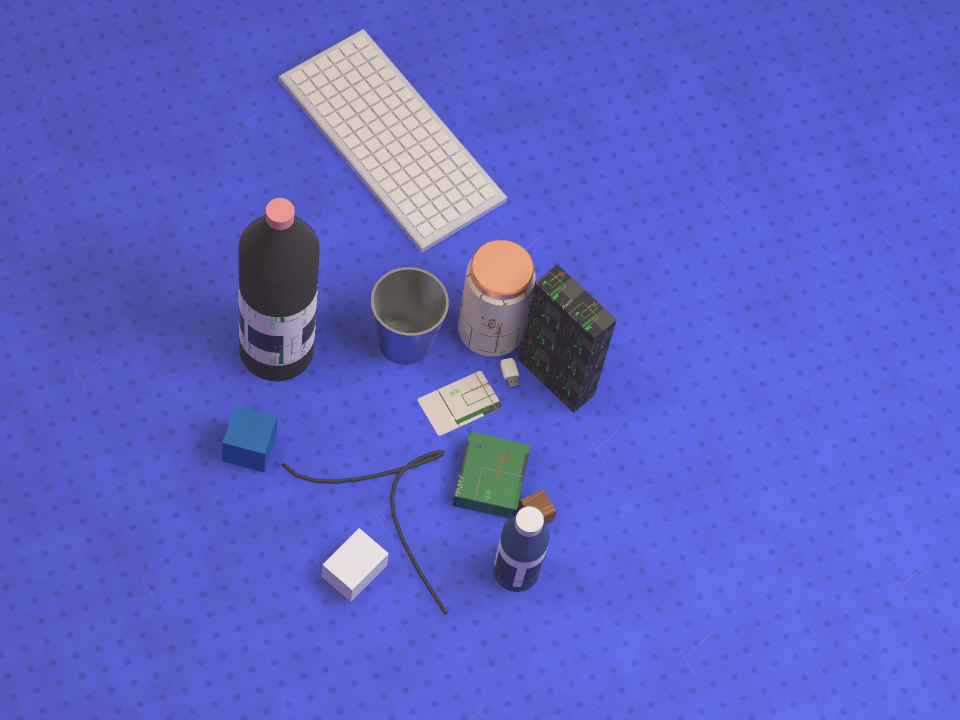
Estimate the camera's range to the point at x=448, y=149. Give it in meters. Tell me briefly.
From the lens, the point at x=448, y=149 is about 2.88m away.
From the camera, how far is the point at x=510, y=633 (meters)? Tell me briefly.
Along the camera's viewing axis, the point at x=510, y=633 is 2.61m out.
What distance is the block at x=355, y=564 from the camera at (meters)? Tell me briefly.
Along the camera's viewing axis, the block at x=355, y=564 is 2.59m out.
camera to the bottle at x=278, y=293 distance pls
Give it in meters. Tell me briefly.
The range from the camera to the bottle at x=278, y=293 is 2.54m.
How far does the camera sit from the plug at x=510, y=372 (meters)? Tell me briefly.
Along the camera's viewing axis, the plug at x=510, y=372 is 2.75m out.
What's the distance between the bottle at x=278, y=293 and the point at x=510, y=633 (meters)? Tell me briefly.
The 3D distance between the bottle at x=278, y=293 and the point at x=510, y=633 comes to 0.46m.
depth of the jar at x=496, y=298
Give it in meters. Tell me briefly.
The estimated depth of the jar at x=496, y=298 from the camera is 2.64m.
